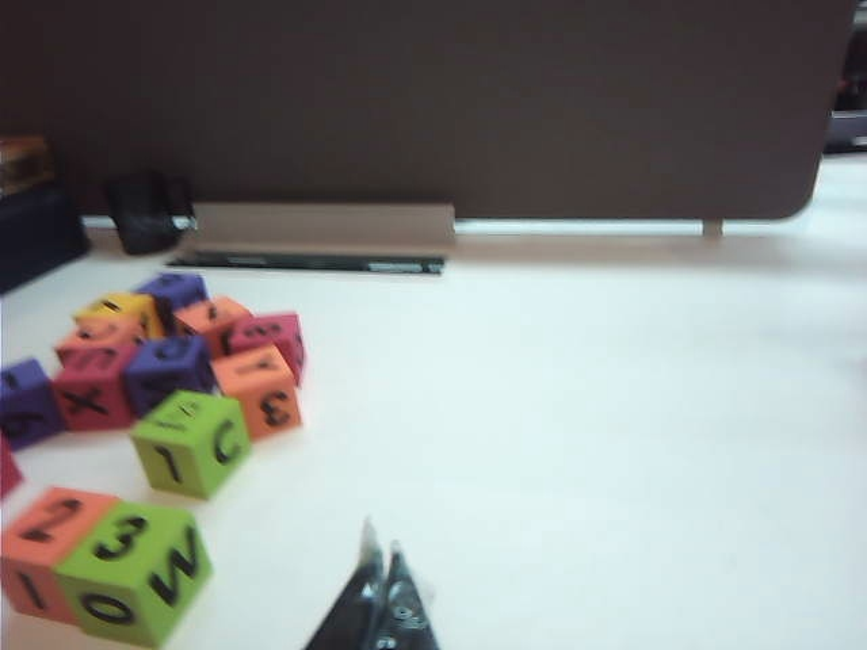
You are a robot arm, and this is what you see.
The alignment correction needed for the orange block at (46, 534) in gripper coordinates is 21 cm to the left and 19 cm down.
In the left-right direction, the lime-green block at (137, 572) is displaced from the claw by 15 cm to the left.
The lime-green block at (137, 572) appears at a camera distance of 31 cm.
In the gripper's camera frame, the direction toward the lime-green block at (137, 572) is down.
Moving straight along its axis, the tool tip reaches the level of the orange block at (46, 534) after 16 cm.
